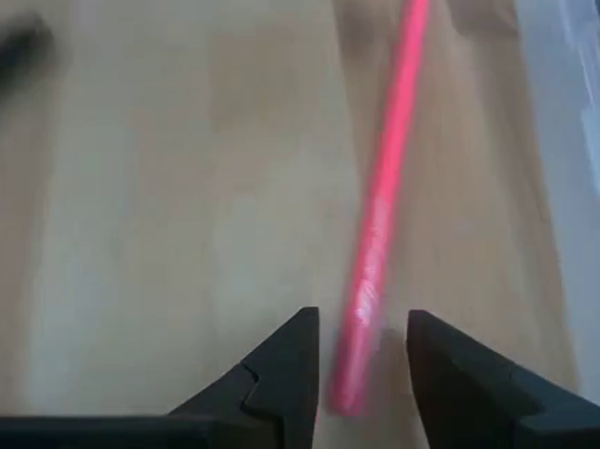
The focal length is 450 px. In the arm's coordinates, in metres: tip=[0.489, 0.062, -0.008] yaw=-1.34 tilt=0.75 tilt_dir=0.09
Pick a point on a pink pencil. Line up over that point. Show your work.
Pink pencil: pixel (377, 218)
Spot straight below the gripper: (362, 329)
Gap right in the picture ≈ 0.005 m
Gap up in the picture ≈ 0.032 m
Picture right, in the arm's axes = (cos(yaw), sin(yaw)) = (cos(-1.34), sin(-1.34)) = (0.229, -0.973)
Picture up, in the arm's axes = (-sin(yaw), cos(yaw)) = (0.973, 0.229)
Move = gap right × picture right + gap up × picture up = 0.005 × (0.229, -0.973) + 0.032 × (0.973, 0.229) = (0.032, 0.002) m
Goal = tip + move = (0.489, 0.062) + (0.032, 0.002) = (0.521, 0.064) m
Distance to move = √(0.032² + 0.002²) = 0.032 m
Lined up before moving (within 0.02 m)? 0.032 ≥ 0.02, so no
